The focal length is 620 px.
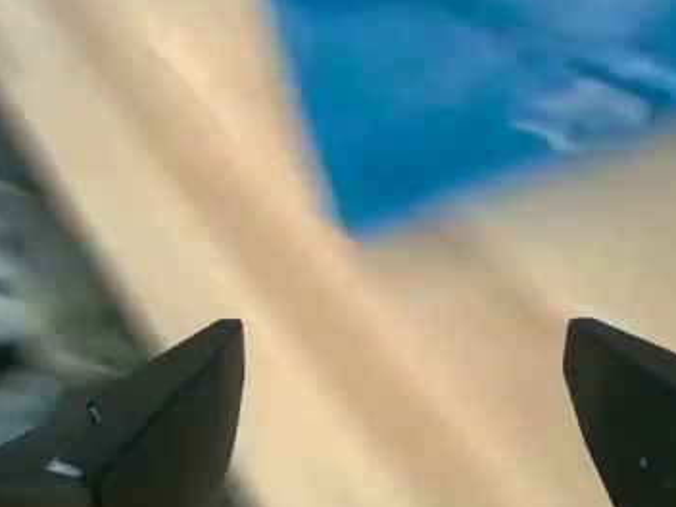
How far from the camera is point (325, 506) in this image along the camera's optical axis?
0.213 metres

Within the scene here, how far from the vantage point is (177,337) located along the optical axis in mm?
253

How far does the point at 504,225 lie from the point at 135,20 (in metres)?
0.163

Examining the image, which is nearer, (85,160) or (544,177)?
(544,177)

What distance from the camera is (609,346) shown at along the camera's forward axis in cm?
9.6

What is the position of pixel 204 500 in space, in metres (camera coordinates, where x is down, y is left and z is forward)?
(0.034, 0.018, 0.085)

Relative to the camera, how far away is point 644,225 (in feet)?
0.414

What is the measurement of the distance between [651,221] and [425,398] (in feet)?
0.257

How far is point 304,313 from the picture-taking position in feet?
0.654

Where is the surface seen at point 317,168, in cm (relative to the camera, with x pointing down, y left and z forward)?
(-2.5, 0.6, 18.2)

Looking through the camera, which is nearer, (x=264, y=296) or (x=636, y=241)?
(x=636, y=241)

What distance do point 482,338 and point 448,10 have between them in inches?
3.16

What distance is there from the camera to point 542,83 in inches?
5.24

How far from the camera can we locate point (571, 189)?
0.441 feet

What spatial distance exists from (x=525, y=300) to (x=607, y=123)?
0.147 feet

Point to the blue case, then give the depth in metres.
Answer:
(575, 39), 0.127 metres

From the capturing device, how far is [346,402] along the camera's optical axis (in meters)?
0.195

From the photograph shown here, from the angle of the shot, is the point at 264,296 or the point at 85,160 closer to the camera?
the point at 264,296
